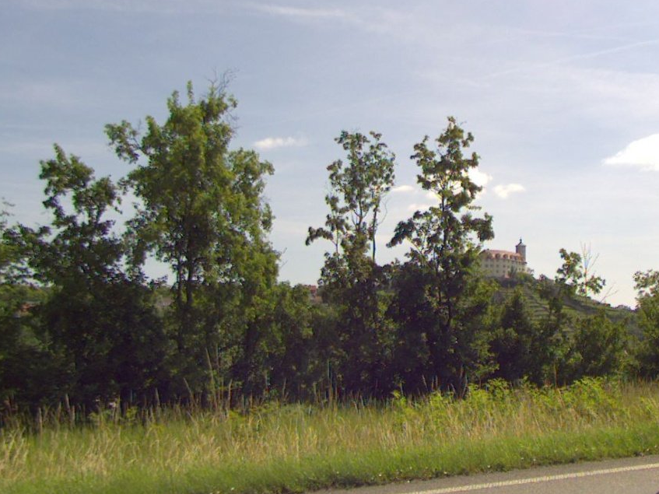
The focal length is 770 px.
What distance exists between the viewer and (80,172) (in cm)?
2149

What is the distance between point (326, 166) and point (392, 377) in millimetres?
7734

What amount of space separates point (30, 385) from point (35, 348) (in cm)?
272

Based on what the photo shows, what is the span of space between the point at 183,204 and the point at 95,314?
11.6 feet

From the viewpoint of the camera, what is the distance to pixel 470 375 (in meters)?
24.6

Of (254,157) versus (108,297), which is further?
(254,157)

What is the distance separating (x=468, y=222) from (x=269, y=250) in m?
6.90

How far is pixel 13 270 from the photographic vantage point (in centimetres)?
2071

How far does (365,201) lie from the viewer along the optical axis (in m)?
29.8

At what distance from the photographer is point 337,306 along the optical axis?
28.7 m

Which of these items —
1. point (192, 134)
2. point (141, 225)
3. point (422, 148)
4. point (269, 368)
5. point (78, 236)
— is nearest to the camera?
point (192, 134)

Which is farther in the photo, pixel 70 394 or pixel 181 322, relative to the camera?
pixel 181 322

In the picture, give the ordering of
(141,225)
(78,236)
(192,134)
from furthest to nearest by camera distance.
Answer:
1. (78,236)
2. (141,225)
3. (192,134)

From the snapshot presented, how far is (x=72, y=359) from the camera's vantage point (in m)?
19.8

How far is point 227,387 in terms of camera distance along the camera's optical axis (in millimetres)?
22351

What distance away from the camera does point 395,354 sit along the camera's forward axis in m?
23.7

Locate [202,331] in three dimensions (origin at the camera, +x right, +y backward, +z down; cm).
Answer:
(-356, -2175, 229)

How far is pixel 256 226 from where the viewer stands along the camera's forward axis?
2209 cm

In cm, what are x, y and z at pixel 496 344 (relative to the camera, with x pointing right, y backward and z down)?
(598, -2692, 334)

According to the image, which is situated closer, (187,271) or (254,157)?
(187,271)

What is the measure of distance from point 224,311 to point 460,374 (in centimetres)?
805

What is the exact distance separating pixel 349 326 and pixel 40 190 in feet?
33.4

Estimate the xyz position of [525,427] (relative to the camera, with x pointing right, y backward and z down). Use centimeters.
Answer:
(258, -983, 229)
